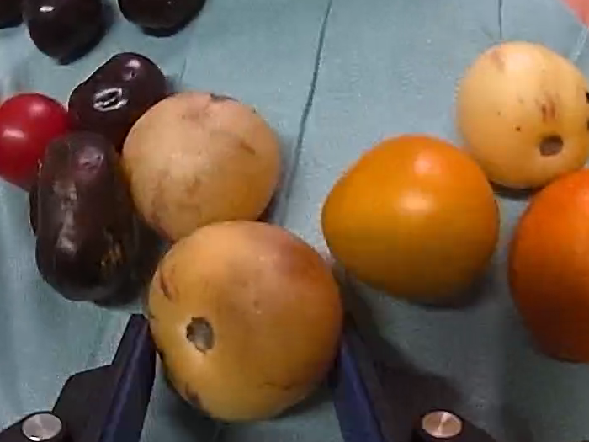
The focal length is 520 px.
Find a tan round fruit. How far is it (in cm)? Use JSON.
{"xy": [243, 302], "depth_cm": 9.9}
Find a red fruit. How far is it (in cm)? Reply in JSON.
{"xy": [23, 124], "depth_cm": 15.2}
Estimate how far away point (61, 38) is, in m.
0.179
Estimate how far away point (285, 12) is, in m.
0.168
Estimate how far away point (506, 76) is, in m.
0.108
